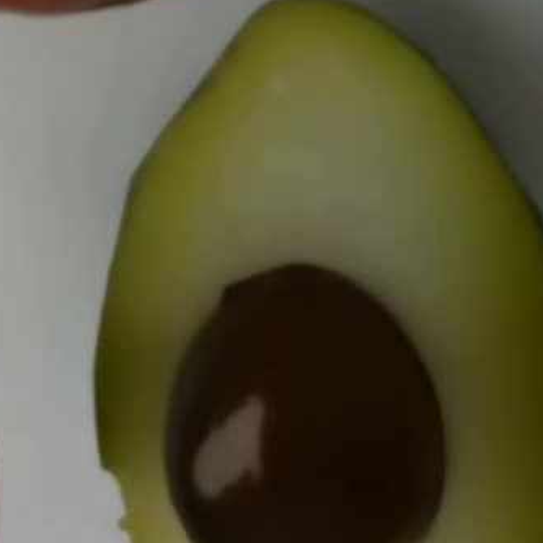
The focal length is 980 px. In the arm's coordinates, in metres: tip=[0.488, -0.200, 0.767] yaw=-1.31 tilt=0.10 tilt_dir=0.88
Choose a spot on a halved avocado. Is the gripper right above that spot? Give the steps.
Halved avocado: at (344, 366)
Where the gripper would land: (378, 425)
Error right in the picture ≈ -0.003 m
Error up in the picture ≈ 0.010 m
Picture right, in the arm's axes = (cos(yaw), sin(yaw)) = (cos(-1.31), sin(-1.31)) = (0.258, -0.966)
Picture up, in the arm's axes = (-sin(yaw), cos(yaw)) = (0.966, 0.258)
Move = error right * picture right + error up * picture up = -0.003 * (0.258, -0.966) + 0.010 * (0.966, 0.258) = (0.009, 0.005) m
Goal = tip + move = (0.488, -0.200) + (0.009, 0.005) = (0.497, -0.195) m
Length of the move = sqrt(0.009^2 + 0.005^2) = 0.010 m
Lined up (within 0.02 m)? 0.010 < 0.02, so yes
